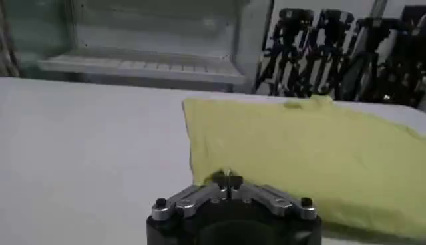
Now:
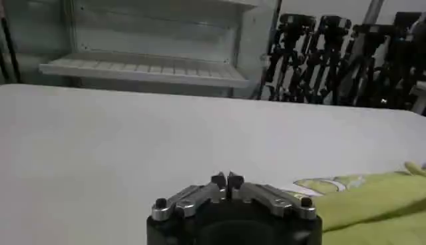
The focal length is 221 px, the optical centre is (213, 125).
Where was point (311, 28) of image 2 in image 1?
[310, 23]
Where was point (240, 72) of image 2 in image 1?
[238, 69]
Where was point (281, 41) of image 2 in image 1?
[280, 36]
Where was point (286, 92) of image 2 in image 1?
[285, 88]
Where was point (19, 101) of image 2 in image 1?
[7, 94]
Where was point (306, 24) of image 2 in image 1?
[305, 18]
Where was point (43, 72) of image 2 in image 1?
[42, 68]
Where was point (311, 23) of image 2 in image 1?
[309, 18]
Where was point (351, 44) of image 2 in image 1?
[354, 40]
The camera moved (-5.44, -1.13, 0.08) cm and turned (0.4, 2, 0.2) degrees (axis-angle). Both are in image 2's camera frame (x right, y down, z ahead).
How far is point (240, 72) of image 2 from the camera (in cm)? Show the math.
In image 1: (238, 69)
Lens distortion: small
Corrected for the turn = (238, 69) rotated by (-0.4, -2, -0.2) degrees = (230, 71)
Shift in x = 230 − 240 = -10 px
Pixels from centre = 230 − 213 = 17 px
Depth = (focal length × move right − pixels from centre × move ahead) ÷ shift = (221 × (-5.44) − 17 × 0.08) ÷ (-10) = (-1202.24 − 1.36) ÷ (-10) = -1203.6 ÷ (-10) = 120.4 cm
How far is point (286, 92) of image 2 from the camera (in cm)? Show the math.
In image 1: (285, 88)
Lens distortion: small
Corrected for the turn = (285, 88) rotated by (-0.4, -2, -0.2) degrees = (276, 90)
Shift in x = 276 − 286 = -10 px
Pixels from centre = 276 − 213 = 63 px
Depth = (focal length × move right − pixels from centre × move ahead) ÷ shift = (221 × (-5.44) − 63 × 0.08) ÷ (-10) = (-1202.24 − 5.04) ÷ (-10) = -1207.28 ÷ (-10) = 120.7 cm
